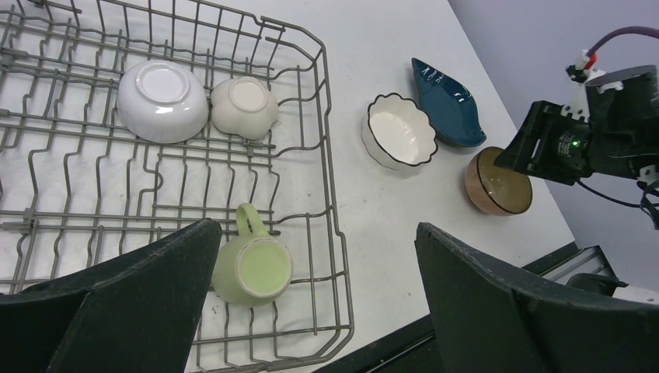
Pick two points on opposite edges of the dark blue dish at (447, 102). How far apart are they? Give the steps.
True size: about 20.2 cm
Edges: (420, 61), (473, 146)
Size in the image = sqrt((473 - 420)^2 + (146 - 61)^2) = 100 px
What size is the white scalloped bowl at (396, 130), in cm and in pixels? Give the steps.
True size: about 13.6 cm
Edges: (379, 96), (413, 167)
Size in the image = sqrt((413 - 379)^2 + (167 - 96)^2) = 79 px
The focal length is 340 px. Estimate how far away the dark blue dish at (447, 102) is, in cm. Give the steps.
Distance from the camera = focal length * true size / size in the image = 340 * 20.2 / 100 = 68.7 cm
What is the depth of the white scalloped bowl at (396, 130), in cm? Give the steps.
Distance from the camera = focal length * true size / size in the image = 340 * 13.6 / 79 = 58.5 cm
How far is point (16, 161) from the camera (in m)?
0.364
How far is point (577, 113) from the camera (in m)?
0.427
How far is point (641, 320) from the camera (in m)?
0.043
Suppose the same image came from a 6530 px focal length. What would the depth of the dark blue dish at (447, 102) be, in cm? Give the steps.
Distance from the camera = focal length * true size / size in the image = 6530 * 20.2 / 100 = 1319.1 cm
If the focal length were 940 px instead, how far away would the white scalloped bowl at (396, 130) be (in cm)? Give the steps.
Distance from the camera = focal length * true size / size in the image = 940 * 13.6 / 79 = 161.8 cm
